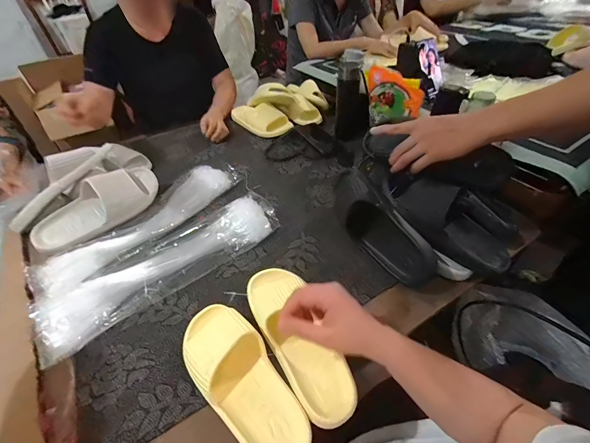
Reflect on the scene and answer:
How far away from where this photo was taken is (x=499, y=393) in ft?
1.13

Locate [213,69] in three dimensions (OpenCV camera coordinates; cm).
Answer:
(-31.1, -58.3, 112.1)

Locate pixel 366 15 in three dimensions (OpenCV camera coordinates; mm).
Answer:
(345, -995, 1416)

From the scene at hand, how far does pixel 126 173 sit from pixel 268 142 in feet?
1.39

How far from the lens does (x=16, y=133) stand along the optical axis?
966 mm

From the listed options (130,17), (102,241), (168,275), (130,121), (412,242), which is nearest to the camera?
(412,242)

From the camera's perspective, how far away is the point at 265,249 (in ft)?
1.96

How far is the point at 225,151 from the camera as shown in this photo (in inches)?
35.60

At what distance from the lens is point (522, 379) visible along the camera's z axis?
1.756 ft

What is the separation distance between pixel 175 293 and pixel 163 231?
19.2cm

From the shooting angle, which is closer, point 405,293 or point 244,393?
point 244,393

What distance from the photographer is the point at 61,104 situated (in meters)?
0.65

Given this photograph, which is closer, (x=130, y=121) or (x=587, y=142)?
(x=587, y=142)

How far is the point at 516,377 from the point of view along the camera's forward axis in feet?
1.78

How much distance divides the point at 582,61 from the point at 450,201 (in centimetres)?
92.1

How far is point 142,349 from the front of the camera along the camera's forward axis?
457mm

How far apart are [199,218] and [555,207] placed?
77.0 cm

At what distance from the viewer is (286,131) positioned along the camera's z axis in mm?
933

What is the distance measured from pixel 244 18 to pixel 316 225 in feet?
7.90

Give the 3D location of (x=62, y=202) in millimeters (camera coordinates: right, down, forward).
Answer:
(-589, -47, 741)

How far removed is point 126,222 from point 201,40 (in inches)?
29.83

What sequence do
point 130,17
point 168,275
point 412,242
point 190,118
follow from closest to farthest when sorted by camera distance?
1. point 412,242
2. point 168,275
3. point 130,17
4. point 190,118

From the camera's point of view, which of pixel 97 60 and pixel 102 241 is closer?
pixel 102 241
